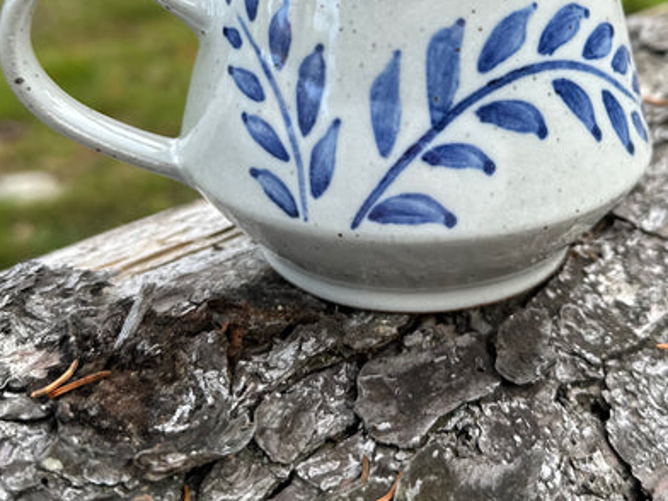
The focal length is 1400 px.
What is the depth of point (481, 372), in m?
0.299
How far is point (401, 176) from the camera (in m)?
0.274
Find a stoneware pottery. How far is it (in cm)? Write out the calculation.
Pixel: (384, 91)
Endpoints: (0, 34), (644, 126)
Size in pixels = sqrt((644 - 0)**2 + (126 - 34)**2) = 651 px
Real size ~ 13.1 cm
Distance from the camera = focal length * real size / size in pixels = 1400 * 13.1 / 651 = 28.2 cm
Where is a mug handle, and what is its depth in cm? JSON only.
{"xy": [48, 92], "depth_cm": 30.2}
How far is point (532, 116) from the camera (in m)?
0.279
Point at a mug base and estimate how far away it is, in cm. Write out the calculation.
Pixel: (414, 295)
Endpoints: (264, 258), (551, 275)
Size in pixels = sqrt((551 - 264)**2 + (275 - 258)**2) = 288 px
Real size ~ 6.2 cm
Distance from the camera = focal length * real size / size in pixels = 1400 * 6.2 / 288 = 30.1 cm
